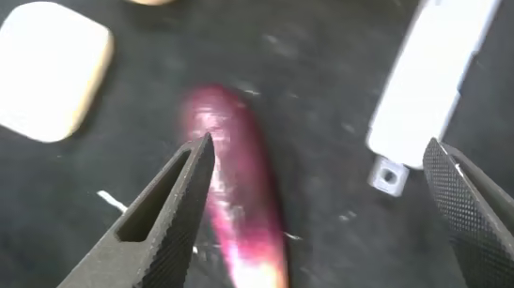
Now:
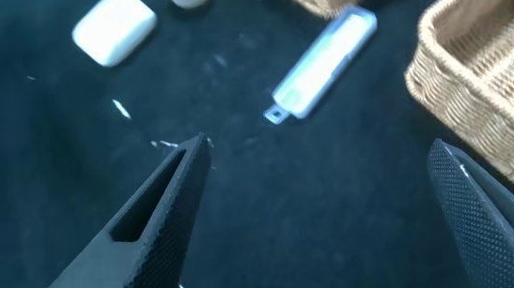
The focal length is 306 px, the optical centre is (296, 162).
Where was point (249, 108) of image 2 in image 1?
[327, 164]
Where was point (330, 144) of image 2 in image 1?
hidden
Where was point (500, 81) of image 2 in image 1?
out of view
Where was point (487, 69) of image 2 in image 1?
out of view
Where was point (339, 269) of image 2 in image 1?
out of view
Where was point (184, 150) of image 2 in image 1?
on the gripper
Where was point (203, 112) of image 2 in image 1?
hidden
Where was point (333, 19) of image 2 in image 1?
out of view
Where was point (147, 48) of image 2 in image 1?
[112, 89]
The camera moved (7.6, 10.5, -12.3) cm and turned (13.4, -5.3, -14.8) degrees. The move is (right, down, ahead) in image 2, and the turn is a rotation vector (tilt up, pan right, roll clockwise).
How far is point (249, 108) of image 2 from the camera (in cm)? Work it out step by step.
In image 1: (327, 164)
Lens distortion: small
With the camera's turn undone = (327, 164) rotated by (-13.4, 5.3, 14.8) degrees = (346, 249)
Disparity in y = 249 - 108 = 141 px
Pixels from centre = 249 - 162 = 87 px
Depth = (focal length * move down - pixels from centre * move ahead) / disparity = (306 * 10.5 - 87 * (-12.3)) / 141 = (3213 - (-1070.1)) / 141 = 4283.1 / 141 = 30.4 cm
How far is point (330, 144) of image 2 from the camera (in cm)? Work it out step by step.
In image 1: hidden, so can't triangulate
Estimated depth ≈ 27.6 cm
